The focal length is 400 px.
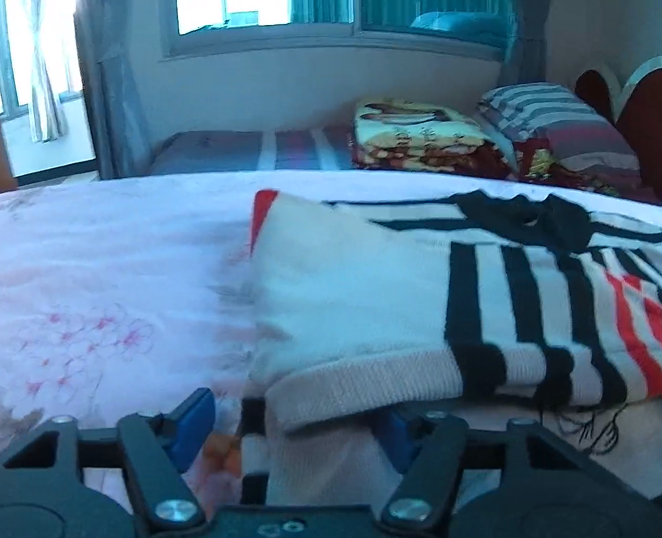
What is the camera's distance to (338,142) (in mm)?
1420

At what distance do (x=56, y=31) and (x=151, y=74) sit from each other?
6.369 feet

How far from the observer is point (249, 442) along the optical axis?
0.432ft

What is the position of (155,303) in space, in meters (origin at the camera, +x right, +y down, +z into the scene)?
(-0.101, 0.019, 0.212)

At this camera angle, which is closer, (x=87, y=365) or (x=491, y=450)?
(x=491, y=450)

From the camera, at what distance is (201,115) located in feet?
5.063

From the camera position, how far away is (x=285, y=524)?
57mm

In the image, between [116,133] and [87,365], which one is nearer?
[87,365]

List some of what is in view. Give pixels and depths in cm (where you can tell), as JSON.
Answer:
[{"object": "bed", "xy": [54, 308], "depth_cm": 20.2}, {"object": "striped sweater", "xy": [491, 313]}, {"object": "striped pillow", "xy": [555, 121], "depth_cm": 115.3}, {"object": "folded blanket", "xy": [417, 137], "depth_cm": 109.6}]

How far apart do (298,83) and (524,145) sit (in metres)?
0.932

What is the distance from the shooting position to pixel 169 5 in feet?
4.339

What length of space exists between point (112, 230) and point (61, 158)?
126.78 inches

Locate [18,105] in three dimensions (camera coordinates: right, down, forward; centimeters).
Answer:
(-262.6, -150.6, 241.1)

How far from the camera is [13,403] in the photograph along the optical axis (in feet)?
0.468

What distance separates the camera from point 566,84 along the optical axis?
1.541 meters

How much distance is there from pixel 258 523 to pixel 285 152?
134.0 cm

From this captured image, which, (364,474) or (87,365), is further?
(87,365)

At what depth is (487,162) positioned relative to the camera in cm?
111.4
